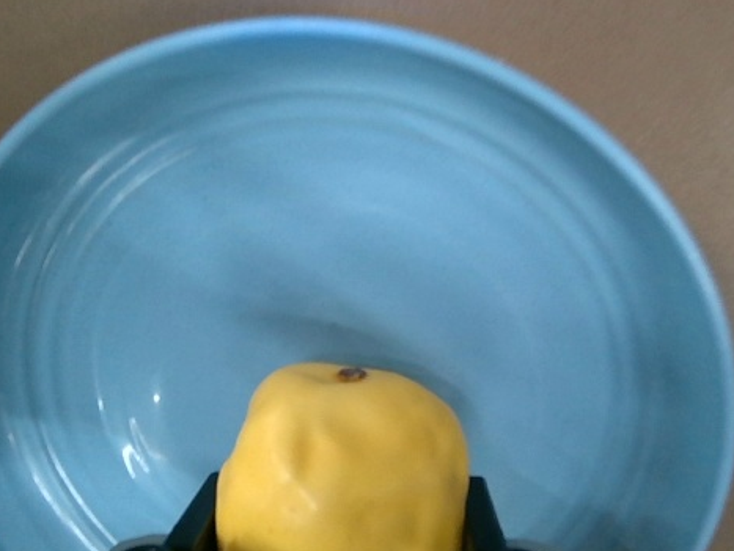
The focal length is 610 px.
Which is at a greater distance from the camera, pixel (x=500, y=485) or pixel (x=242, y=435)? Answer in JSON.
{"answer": "pixel (x=500, y=485)"}
